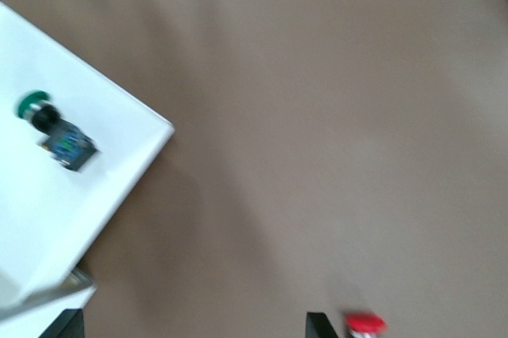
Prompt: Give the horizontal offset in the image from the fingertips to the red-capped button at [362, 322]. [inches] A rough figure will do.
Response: 6in right

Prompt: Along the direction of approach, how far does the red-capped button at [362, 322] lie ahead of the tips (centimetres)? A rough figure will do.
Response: About 21cm

